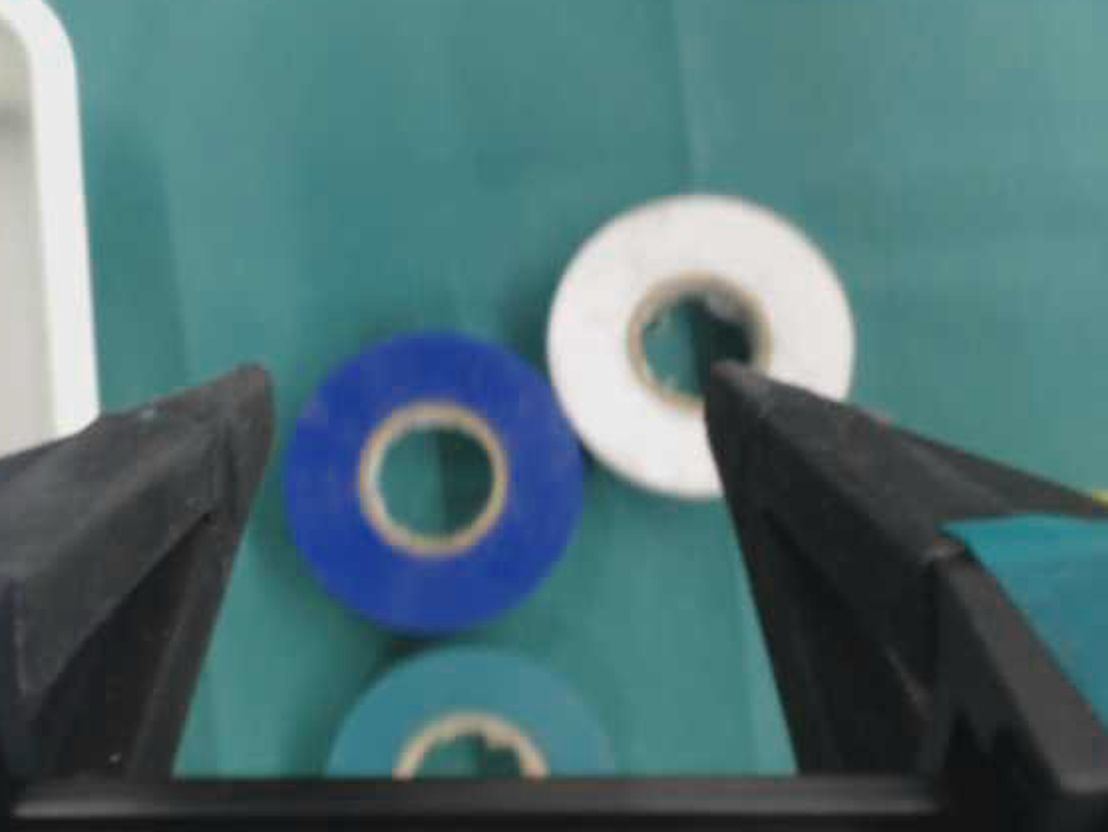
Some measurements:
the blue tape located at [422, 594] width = 73 millimetres
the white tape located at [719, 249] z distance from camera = 323 millimetres
